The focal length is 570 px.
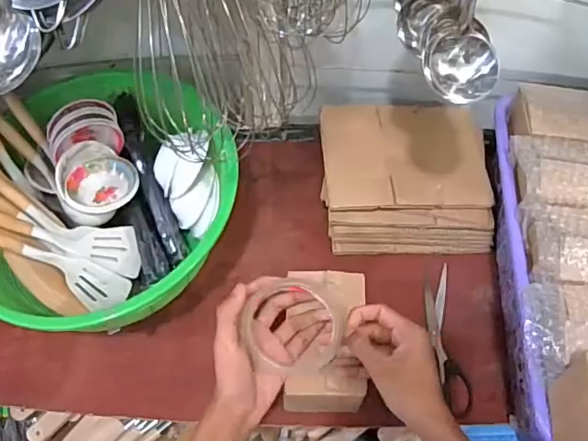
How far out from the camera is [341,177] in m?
0.677

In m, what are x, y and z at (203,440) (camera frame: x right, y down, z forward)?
(-0.078, 0.187, 0.454)

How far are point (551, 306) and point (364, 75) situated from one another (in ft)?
1.347

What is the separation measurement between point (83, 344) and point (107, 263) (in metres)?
0.111

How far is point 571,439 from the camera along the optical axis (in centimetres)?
40.0

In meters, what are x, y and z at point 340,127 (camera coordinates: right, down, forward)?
(0.059, -0.120, 0.721)

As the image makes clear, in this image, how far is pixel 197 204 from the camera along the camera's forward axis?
2.166 ft

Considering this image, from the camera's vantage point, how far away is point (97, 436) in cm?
90.3

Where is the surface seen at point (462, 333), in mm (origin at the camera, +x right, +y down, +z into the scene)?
(203, 132, 648)

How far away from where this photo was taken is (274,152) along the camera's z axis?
0.802 m

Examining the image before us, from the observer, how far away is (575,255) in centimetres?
48.5

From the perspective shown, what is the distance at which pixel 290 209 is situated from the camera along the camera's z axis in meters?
0.765

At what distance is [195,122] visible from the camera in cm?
66.1

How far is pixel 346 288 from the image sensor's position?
58.0 cm
